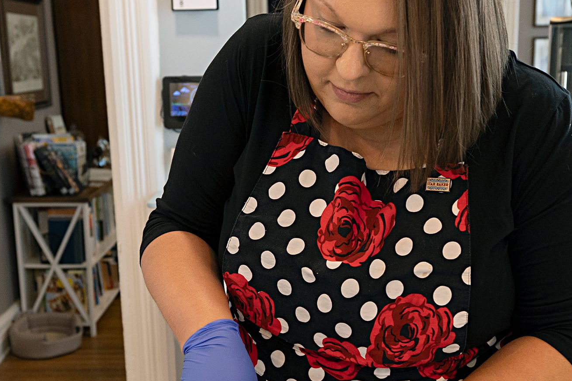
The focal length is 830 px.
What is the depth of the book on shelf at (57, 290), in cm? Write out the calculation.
Edge pixels: (36, 277), (80, 277)
Real size ≈ 23.6 cm
Size in the image = 80 − 36 = 44 px
Depth = focal length × real size ÷ size in the image = 830 × 23.6 ÷ 44 = 445.2 cm
